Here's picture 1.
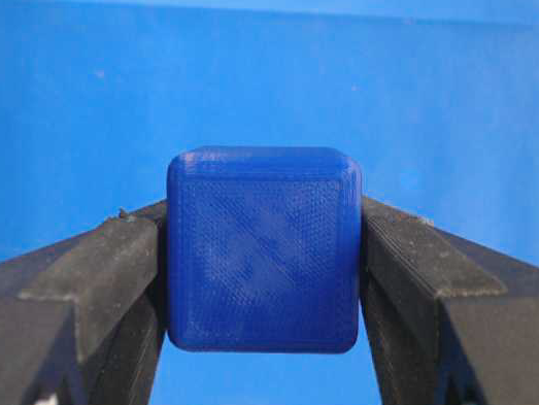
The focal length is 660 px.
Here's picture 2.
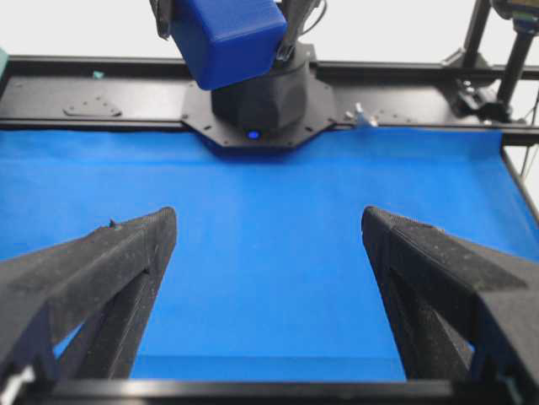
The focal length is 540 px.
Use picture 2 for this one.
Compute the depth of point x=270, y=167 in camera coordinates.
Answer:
I'd say 25.2 inches.
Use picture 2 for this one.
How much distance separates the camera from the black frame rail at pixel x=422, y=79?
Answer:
Roughly 31.6 inches from the viewpoint.
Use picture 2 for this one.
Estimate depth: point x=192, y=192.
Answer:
23.9 inches.
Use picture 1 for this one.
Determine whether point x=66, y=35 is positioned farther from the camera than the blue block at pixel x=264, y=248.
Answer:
Yep
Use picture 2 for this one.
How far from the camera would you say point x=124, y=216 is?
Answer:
About 22.8 inches.
